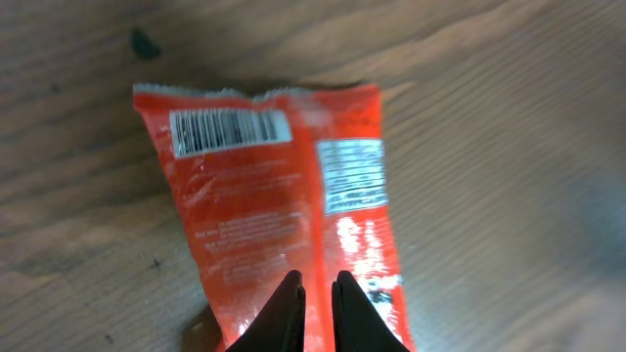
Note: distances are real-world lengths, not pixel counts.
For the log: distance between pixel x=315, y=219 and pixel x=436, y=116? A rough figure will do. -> 10 cm
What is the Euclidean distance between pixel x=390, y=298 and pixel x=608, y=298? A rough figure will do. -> 16 cm
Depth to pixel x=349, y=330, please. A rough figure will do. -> 6 cm
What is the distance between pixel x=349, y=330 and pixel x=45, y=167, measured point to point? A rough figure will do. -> 15 cm
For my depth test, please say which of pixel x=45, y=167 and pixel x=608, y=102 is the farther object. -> pixel x=608, y=102
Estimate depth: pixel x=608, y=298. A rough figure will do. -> 20 cm
